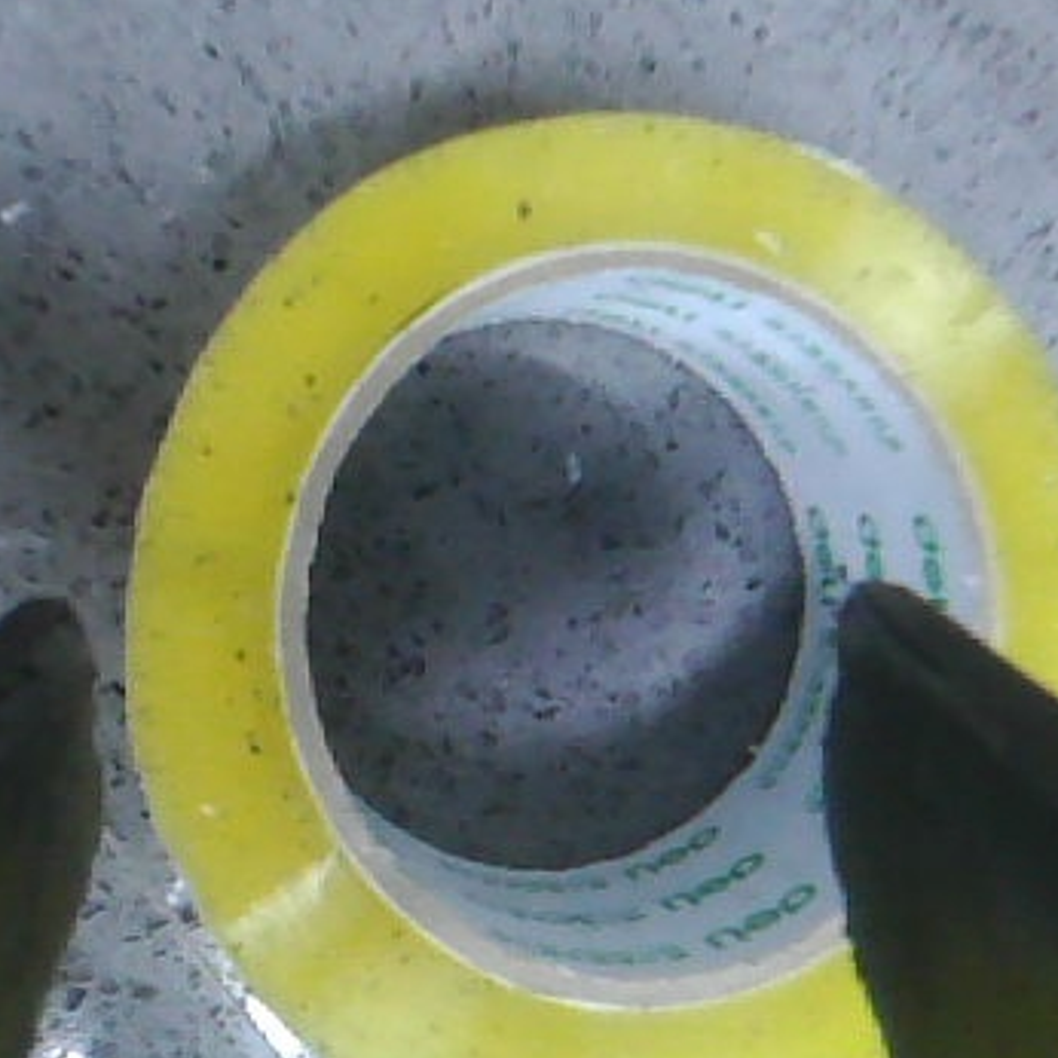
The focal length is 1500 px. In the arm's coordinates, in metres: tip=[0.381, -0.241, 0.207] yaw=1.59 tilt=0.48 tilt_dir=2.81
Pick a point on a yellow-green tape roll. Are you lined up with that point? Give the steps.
Yellow-green tape roll: at (665, 992)
Going straight down, the gripper lands at: (325, 644)
Gap right in the picture ≈ 0.030 m
Gap up in the picture ≈ -0.030 m
Picture right, in the arm's axes = (cos(yaw), sin(yaw)) = (cos(1.59), sin(1.59)) = (-0.019, 1.000)
Picture up, in the arm's axes = (-sin(yaw), cos(yaw)) = (-1.000, -0.019)
Move = gap right × picture right + gap up × picture up = 0.030 × (-0.019, 1.000) + (-0.030) × (-1.000, -0.019) = (0.029, 0.031) m
Target = tip + move = (0.381, -0.241) + (0.029, 0.031) = (0.410, -0.210) m
Distance to move = √(0.029² + 0.031²) = 0.042 m
Lined up (within 0.02 m)? 0.042 ≥ 0.02, so no
